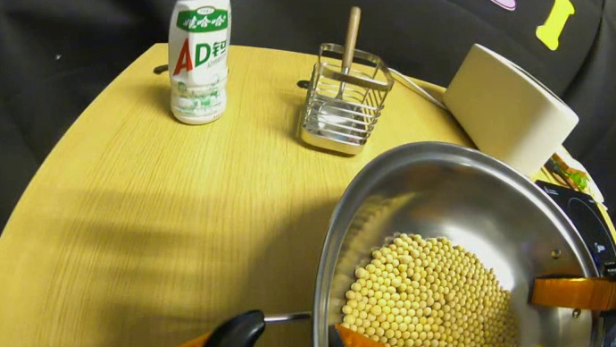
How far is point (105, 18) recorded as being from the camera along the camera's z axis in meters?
0.40

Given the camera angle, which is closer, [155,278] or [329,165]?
[155,278]

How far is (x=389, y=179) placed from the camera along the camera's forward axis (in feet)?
0.62

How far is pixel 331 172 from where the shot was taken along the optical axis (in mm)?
294

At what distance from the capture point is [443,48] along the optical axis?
0.64 meters

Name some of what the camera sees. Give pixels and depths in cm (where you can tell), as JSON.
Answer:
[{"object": "steel pot", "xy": [466, 205], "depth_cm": 23.5}, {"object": "wooden table", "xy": [127, 231], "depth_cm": 18.6}, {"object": "white appliance", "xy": [508, 109], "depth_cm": 35.0}, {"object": "white drink bottle", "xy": [200, 57], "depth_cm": 23.8}, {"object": "wire rack", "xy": [343, 106]}, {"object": "black induction cooktop", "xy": [578, 218]}]

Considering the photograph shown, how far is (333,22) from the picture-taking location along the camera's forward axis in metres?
0.58

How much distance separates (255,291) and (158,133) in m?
0.21

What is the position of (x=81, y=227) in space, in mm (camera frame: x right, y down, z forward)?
(-178, 43, 173)

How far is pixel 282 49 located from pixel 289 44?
0.02 meters

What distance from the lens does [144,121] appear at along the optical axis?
283mm

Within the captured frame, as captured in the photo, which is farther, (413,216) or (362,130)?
(362,130)

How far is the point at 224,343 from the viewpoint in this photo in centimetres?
9.7

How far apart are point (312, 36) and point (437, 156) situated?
20.93 inches

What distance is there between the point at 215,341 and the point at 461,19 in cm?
84.2

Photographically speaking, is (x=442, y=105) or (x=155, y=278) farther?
(x=442, y=105)

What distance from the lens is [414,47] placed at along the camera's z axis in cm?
63.9

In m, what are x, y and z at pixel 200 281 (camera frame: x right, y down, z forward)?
(-0.073, 0.083, 0.176)
